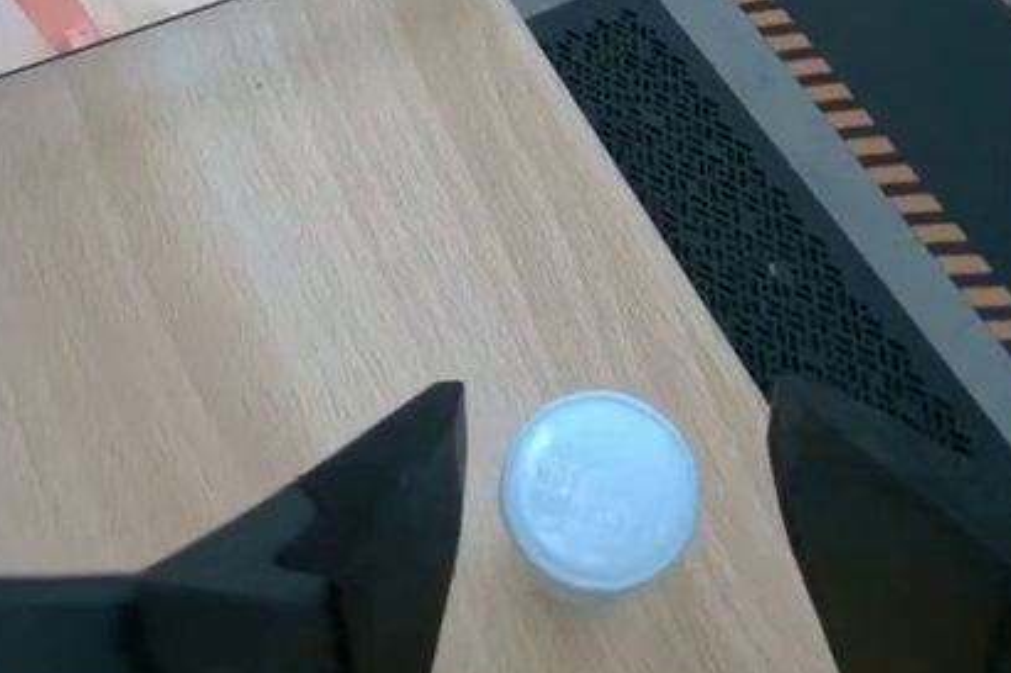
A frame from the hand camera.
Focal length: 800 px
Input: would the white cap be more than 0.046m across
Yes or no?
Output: no
